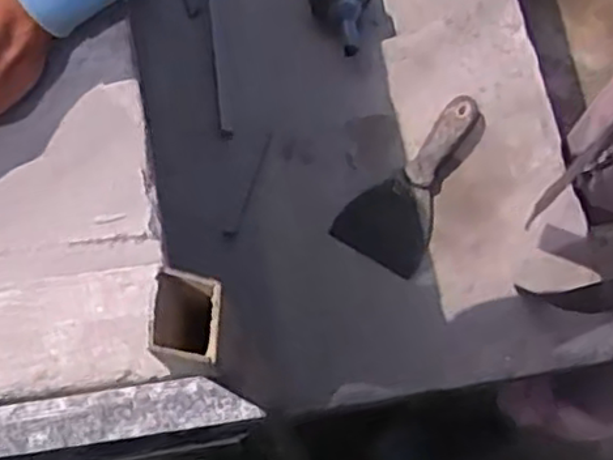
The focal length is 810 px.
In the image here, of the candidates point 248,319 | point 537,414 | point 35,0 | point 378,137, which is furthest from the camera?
point 537,414

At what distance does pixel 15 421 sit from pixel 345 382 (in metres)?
0.553

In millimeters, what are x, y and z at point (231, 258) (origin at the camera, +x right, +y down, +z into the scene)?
(-74, 28, 812)

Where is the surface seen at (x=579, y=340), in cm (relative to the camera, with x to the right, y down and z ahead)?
(27.5, 11.3, 84.9)

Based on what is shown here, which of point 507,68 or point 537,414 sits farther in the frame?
point 537,414

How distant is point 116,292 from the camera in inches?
15.63

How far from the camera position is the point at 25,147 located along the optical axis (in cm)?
41.4

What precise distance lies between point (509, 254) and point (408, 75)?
220 mm

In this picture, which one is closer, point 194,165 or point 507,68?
point 194,165

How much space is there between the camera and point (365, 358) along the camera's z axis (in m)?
0.809

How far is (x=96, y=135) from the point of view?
0.420 metres

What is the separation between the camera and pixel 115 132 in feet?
1.385

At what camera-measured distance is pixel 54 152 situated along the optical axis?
16.25 inches

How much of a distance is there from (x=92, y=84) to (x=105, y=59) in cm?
1.6

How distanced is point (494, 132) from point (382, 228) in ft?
0.558

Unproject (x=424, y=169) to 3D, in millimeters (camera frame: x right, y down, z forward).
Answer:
(120, -62, 869)

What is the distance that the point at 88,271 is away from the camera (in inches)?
15.64

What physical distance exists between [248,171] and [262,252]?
0.299 feet

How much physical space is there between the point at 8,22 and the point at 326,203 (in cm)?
49.6

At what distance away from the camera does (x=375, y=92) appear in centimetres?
89.2

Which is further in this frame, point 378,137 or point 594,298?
point 378,137

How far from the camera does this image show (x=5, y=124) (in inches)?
16.21

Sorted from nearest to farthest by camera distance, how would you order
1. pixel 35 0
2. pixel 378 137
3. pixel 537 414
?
pixel 35 0, pixel 378 137, pixel 537 414
